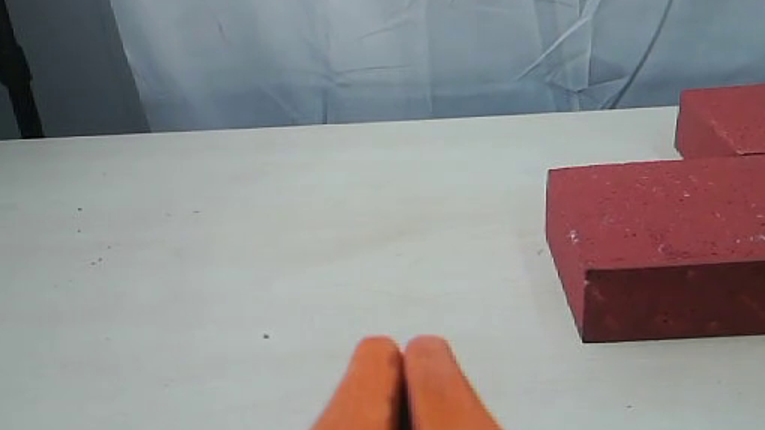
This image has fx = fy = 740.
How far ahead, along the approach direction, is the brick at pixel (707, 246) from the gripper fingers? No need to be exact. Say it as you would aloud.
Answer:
Two hundred fifty-six millimetres
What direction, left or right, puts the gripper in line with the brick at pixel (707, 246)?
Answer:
Right
